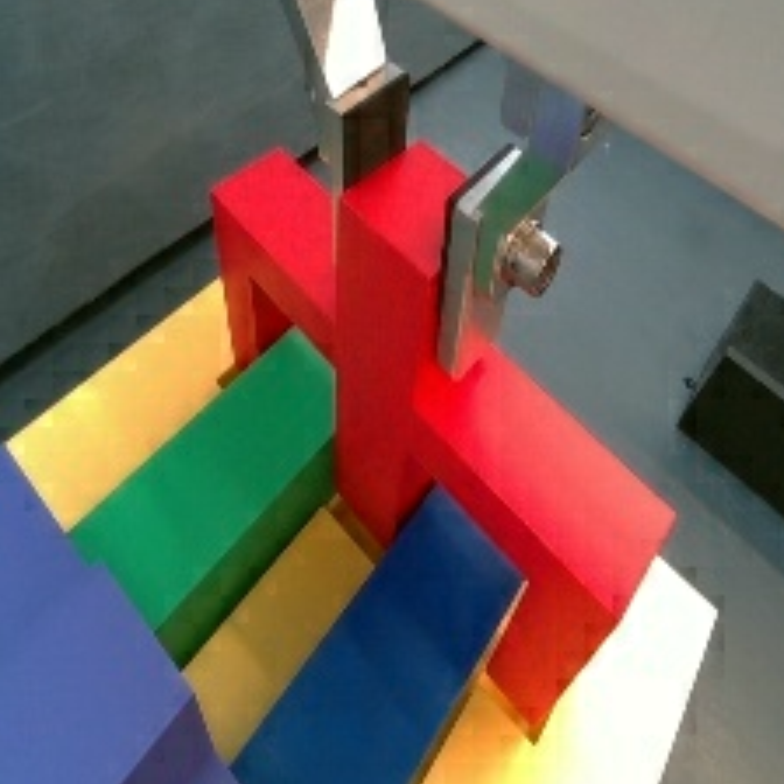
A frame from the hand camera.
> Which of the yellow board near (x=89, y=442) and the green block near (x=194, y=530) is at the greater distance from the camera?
It's the yellow board.
